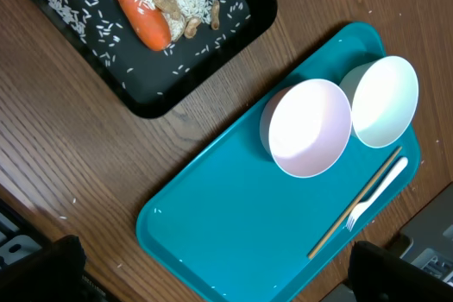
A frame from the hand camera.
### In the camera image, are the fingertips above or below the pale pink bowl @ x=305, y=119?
below

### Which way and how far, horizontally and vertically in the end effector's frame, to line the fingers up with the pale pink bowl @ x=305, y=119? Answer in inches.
4.6 inches right, then 2.0 inches down

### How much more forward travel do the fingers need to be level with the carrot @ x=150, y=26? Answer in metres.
approx. 0.213 metres

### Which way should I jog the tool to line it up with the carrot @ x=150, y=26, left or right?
left

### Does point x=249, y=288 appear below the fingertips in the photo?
yes

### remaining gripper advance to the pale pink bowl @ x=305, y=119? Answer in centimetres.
approx. 27.9 centimetres

